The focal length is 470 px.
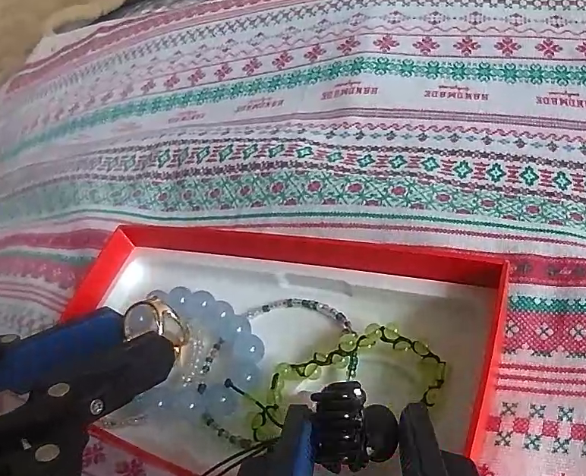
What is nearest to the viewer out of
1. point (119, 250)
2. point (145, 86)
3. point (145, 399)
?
point (145, 399)

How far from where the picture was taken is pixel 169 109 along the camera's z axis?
0.396 m

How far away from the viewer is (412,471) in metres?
0.086

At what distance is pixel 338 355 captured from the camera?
0.510 ft

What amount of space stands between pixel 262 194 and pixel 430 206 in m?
0.094

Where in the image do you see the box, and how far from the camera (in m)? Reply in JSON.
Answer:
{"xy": [490, 366], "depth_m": 0.116}

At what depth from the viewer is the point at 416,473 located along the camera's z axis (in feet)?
0.275

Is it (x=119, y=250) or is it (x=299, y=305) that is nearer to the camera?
(x=299, y=305)

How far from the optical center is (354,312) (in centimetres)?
16.7

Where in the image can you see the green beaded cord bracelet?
(357, 347)

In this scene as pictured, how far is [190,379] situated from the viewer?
0.166 m

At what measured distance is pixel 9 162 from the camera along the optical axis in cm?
47.9

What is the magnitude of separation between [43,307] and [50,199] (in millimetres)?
119

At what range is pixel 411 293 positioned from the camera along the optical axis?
15.8cm

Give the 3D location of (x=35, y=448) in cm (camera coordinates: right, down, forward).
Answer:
(-6.6, 4.9, 9.5)

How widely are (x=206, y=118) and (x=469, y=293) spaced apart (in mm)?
276

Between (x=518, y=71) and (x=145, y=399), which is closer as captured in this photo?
(x=145, y=399)

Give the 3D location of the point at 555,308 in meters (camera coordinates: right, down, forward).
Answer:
(0.108, 0.027, 0.170)

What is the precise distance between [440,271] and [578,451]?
85 millimetres
